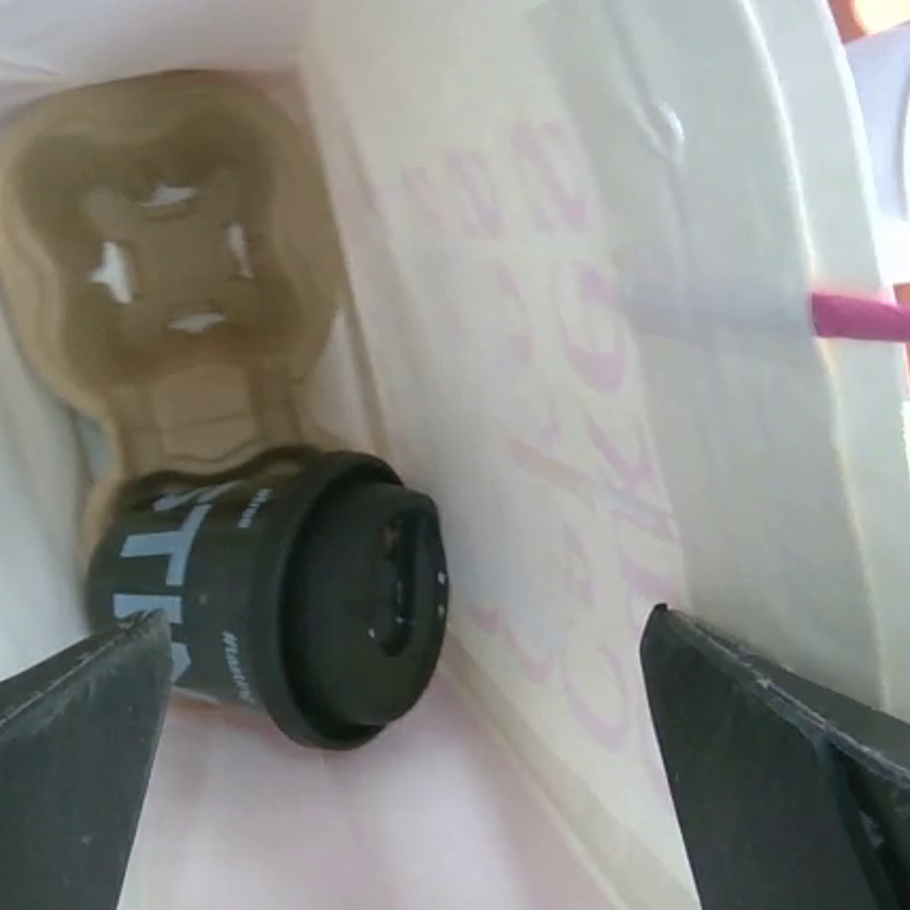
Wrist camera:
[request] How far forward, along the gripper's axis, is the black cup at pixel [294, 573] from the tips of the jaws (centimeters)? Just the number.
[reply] 4.7
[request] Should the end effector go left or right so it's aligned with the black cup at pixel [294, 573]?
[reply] left
